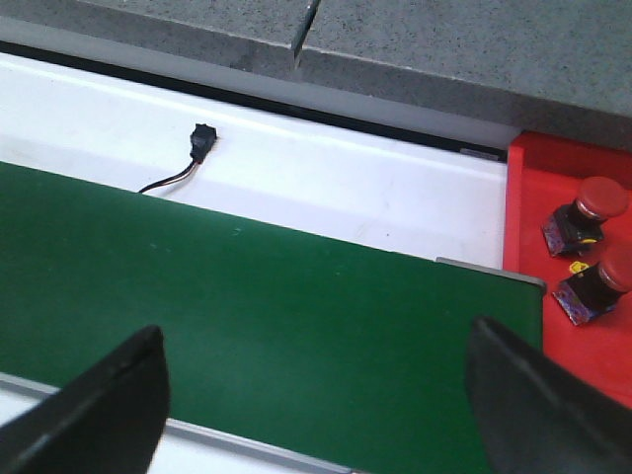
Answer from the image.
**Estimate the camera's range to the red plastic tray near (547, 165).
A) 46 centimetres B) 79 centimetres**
A

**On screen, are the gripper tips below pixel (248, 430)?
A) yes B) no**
B

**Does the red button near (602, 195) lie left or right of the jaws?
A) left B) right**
B

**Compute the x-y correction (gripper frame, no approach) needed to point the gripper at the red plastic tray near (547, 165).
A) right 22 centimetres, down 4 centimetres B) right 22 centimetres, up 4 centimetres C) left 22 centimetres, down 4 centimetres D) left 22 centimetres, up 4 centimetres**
A

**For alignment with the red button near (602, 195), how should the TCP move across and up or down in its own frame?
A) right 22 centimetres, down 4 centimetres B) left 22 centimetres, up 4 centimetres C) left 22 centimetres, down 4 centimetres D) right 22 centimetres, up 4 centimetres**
A

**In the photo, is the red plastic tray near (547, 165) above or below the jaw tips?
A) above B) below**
A

